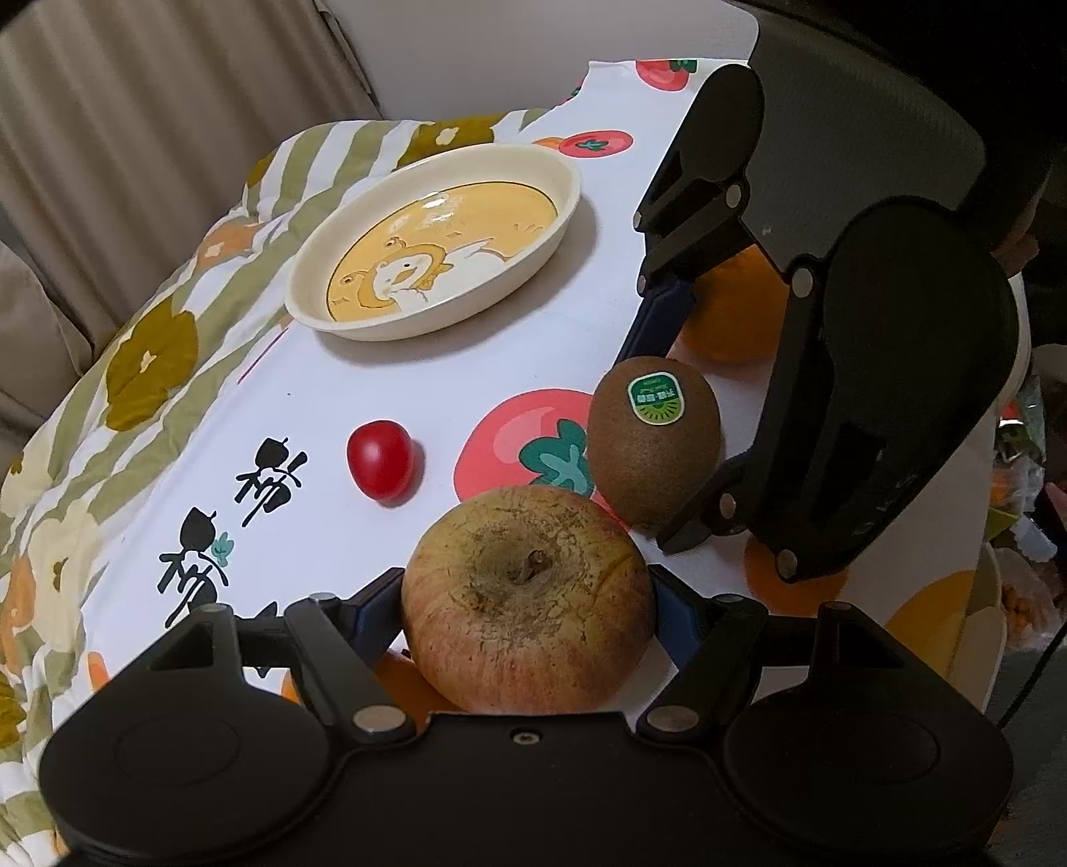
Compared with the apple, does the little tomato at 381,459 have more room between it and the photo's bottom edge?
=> yes
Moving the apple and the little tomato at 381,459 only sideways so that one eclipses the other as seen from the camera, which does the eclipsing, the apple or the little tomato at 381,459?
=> the apple
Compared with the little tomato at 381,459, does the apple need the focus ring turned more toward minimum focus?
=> yes
